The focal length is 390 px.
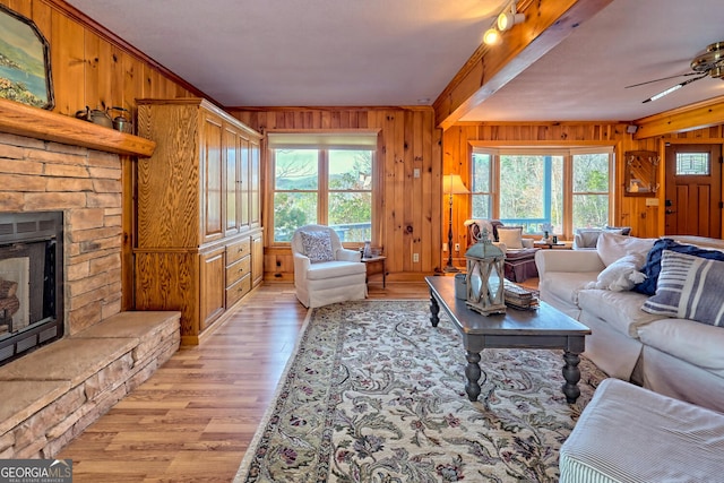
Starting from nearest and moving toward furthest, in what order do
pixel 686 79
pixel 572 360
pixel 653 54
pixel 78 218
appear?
pixel 572 360 → pixel 78 218 → pixel 653 54 → pixel 686 79

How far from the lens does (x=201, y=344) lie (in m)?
3.18

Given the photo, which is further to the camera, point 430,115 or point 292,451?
point 430,115

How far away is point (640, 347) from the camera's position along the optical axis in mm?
2318

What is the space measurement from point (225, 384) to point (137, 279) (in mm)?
1315

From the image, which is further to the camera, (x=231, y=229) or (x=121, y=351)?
(x=231, y=229)

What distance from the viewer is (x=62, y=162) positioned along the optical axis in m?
2.44

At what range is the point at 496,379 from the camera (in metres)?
2.44

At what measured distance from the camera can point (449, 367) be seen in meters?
2.64

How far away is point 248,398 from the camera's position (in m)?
2.28

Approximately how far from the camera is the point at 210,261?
11.4 feet

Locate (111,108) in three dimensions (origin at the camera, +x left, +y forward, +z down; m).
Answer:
(1.90, 2.98, -1.01)

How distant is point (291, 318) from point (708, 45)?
442 cm

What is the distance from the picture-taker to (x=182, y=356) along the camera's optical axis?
9.61ft

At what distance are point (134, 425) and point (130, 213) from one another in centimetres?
182

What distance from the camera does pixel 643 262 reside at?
2871 mm

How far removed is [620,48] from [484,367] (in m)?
2.99

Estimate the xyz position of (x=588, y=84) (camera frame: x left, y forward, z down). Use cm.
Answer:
(-255, 441, -177)

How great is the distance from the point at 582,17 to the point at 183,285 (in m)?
3.27

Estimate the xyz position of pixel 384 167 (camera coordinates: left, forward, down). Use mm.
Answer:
(-312, 5543, -1039)

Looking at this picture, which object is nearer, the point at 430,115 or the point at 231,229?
the point at 231,229

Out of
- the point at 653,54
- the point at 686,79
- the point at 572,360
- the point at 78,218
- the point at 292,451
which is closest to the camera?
the point at 292,451

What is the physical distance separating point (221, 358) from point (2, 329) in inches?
49.3
